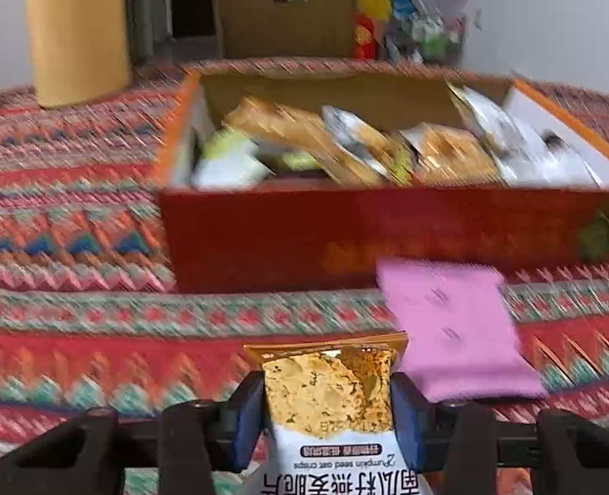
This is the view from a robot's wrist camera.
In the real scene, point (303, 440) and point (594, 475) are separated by 8.0 cm, point to point.
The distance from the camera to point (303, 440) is 12.2 cm.
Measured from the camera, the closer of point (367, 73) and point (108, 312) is point (108, 312).
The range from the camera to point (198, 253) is 24.4 cm.
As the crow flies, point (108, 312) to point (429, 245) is 18.7 cm.
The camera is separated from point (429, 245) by 25.9 cm.
